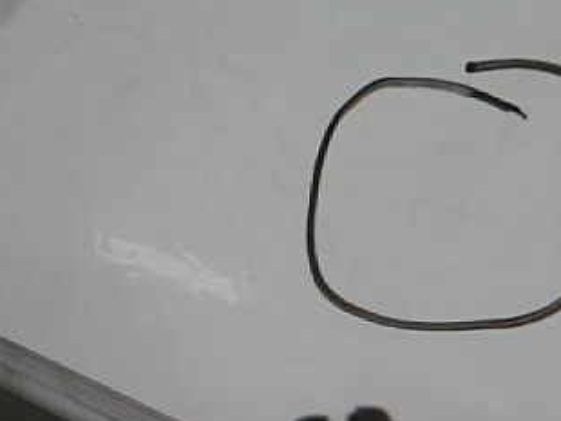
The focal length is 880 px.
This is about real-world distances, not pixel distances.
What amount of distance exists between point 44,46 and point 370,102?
173mm

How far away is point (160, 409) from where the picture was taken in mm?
364

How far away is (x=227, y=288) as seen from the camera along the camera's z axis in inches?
14.47

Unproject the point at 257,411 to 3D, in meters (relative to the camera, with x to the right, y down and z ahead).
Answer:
(-0.009, 0.079, 0.347)

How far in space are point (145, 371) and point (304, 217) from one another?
0.302ft

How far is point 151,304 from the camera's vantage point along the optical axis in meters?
0.379

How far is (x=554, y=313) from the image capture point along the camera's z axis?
0.312 m

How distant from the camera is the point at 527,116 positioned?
0.337 m

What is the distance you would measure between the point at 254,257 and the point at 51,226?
10.3cm

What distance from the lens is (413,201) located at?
1.134ft

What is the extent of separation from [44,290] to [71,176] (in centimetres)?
5.3

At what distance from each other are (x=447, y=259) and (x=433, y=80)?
0.075m

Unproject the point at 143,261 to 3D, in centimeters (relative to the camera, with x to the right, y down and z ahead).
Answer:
(-5.8, 2.2, 38.7)

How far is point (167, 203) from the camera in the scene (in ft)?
1.281

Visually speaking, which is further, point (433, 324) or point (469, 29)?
point (469, 29)

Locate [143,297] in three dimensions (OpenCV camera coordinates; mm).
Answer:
(-58, 37, 382)

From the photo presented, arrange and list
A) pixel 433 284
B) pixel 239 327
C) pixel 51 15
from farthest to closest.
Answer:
pixel 51 15 → pixel 239 327 → pixel 433 284

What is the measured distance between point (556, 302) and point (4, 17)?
306mm

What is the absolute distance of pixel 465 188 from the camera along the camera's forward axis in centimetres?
33.9

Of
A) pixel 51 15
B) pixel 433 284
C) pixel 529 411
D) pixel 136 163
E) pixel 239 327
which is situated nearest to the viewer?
pixel 529 411

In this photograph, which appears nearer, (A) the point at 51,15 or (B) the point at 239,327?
(B) the point at 239,327

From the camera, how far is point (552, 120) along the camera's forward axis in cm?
33.3

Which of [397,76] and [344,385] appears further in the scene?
[397,76]
